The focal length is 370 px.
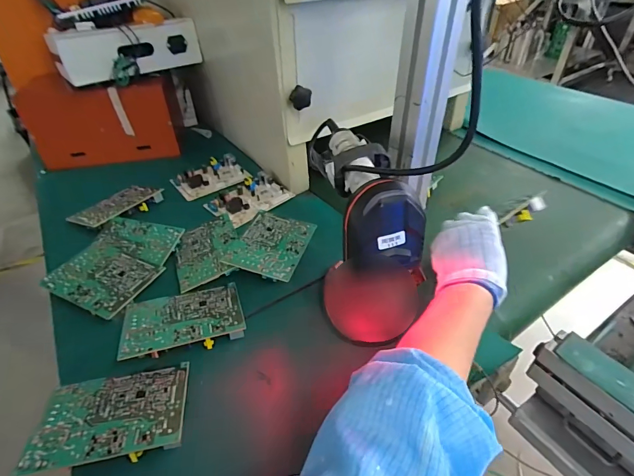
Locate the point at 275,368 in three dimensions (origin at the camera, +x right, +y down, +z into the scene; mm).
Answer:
(-47, 148, 418)

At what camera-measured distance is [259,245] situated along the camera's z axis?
0.54m

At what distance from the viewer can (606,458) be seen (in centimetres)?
42.6

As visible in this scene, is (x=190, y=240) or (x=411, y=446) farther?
(x=190, y=240)

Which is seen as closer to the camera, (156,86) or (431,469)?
(431,469)

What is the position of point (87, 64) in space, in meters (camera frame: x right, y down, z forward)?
(-0.417, -0.314, 0.669)

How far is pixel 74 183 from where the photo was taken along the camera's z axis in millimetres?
748

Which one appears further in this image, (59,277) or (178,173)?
(178,173)

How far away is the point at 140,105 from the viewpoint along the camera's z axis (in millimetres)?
744

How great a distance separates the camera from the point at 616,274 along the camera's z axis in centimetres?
123.4

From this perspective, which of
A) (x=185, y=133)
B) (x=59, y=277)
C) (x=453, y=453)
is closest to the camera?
(x=453, y=453)

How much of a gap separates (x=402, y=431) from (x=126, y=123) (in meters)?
0.79

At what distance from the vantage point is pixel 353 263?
1.101 feet

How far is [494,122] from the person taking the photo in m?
0.87

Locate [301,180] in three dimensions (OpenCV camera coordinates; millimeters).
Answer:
(-30, -106, 684)

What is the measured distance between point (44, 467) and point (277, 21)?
56.6 cm

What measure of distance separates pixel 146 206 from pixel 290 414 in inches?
18.12

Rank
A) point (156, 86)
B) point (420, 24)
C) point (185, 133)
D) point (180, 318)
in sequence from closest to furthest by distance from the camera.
point (420, 24)
point (180, 318)
point (156, 86)
point (185, 133)

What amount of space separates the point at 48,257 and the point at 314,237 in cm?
42.1

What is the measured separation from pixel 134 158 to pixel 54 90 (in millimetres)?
220

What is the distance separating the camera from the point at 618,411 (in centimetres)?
36.3

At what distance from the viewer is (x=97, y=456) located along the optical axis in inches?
12.89

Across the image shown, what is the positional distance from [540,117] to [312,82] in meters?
0.60
